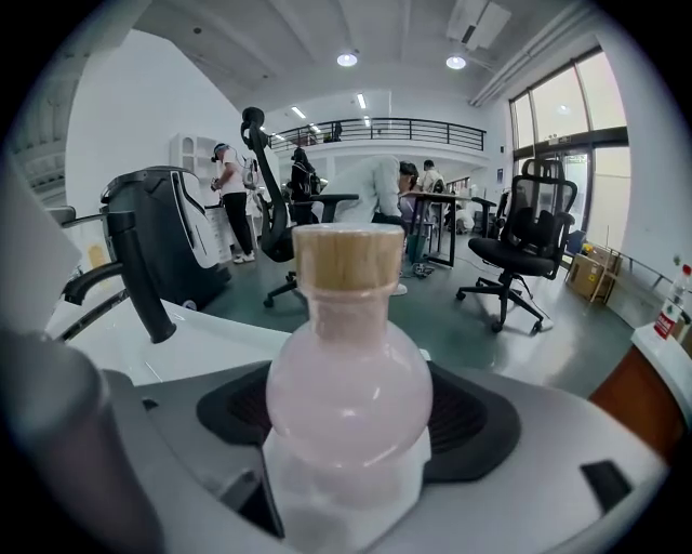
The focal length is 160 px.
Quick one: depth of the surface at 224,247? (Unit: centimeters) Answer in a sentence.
The camera sees the surface at 224,247 at a depth of 186.1 cm.

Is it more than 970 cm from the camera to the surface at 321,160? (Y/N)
N.

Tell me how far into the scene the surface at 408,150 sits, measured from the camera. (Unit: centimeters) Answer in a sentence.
The camera is separated from the surface at 408,150 by 431.6 cm.

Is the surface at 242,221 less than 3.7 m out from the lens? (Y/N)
Y.

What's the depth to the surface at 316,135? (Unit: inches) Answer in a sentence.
The camera is separated from the surface at 316,135 by 178.0 in.

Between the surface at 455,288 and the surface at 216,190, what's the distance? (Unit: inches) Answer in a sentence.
Taking depth into account, the surface at 455,288 and the surface at 216,190 are 110.1 in apart.

